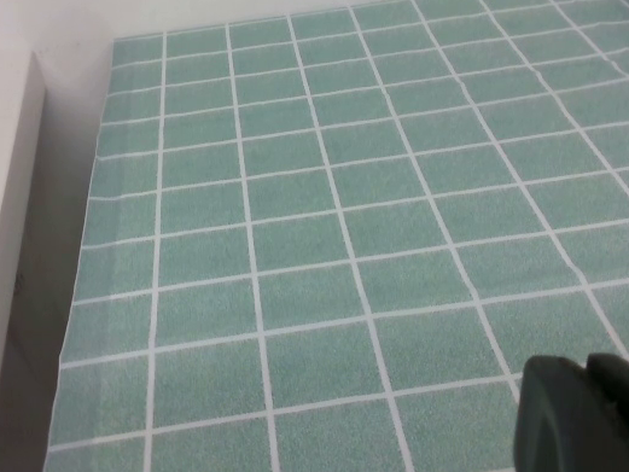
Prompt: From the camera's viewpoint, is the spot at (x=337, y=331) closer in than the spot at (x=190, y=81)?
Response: Yep

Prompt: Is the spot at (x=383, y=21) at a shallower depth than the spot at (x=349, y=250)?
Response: Nope

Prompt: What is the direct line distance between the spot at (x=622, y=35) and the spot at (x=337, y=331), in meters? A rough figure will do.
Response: About 0.33 m

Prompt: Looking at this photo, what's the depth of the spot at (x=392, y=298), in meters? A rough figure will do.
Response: About 0.35 m

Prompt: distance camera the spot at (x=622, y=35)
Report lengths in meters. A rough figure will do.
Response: About 0.52 m

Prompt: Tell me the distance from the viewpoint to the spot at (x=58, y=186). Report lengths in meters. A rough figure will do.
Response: About 0.63 m

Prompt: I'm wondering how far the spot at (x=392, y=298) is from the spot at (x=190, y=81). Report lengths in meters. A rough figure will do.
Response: About 0.26 m

